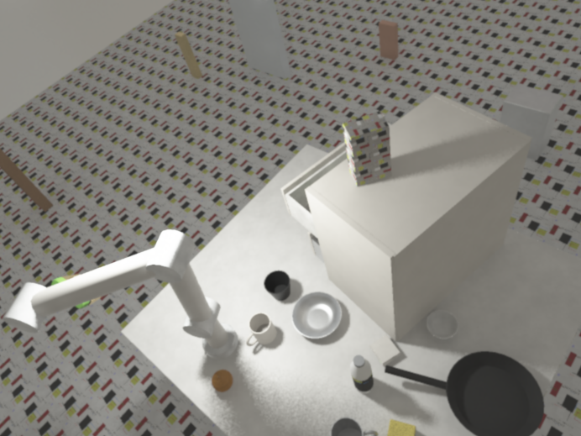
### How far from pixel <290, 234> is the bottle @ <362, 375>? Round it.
2 ft.

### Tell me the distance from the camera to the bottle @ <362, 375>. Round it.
4 ft.

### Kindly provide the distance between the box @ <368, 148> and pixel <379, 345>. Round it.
2 ft.

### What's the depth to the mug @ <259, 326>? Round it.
5 ft.

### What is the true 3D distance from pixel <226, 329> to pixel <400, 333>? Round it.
2 ft.

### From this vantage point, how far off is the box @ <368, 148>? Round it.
4 ft.

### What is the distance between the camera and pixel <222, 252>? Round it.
6 ft.

